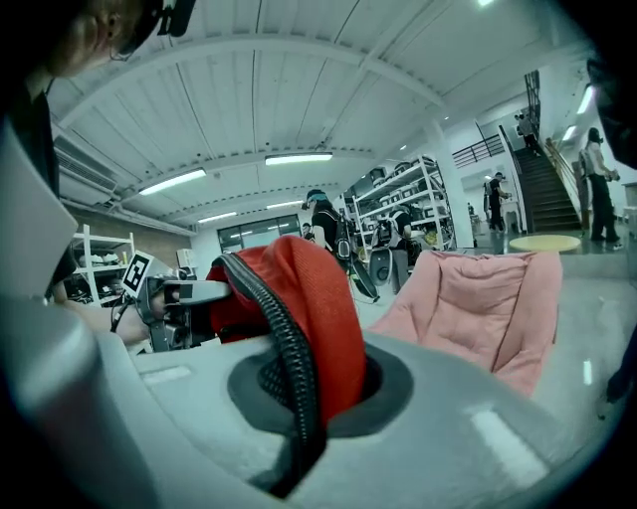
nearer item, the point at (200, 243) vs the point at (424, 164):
the point at (424, 164)
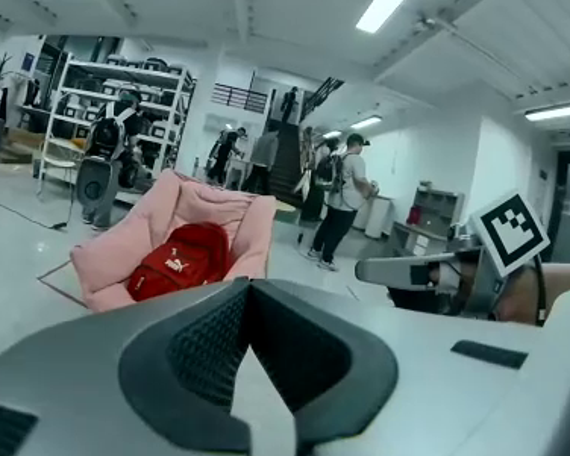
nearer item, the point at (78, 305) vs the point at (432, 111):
the point at (78, 305)
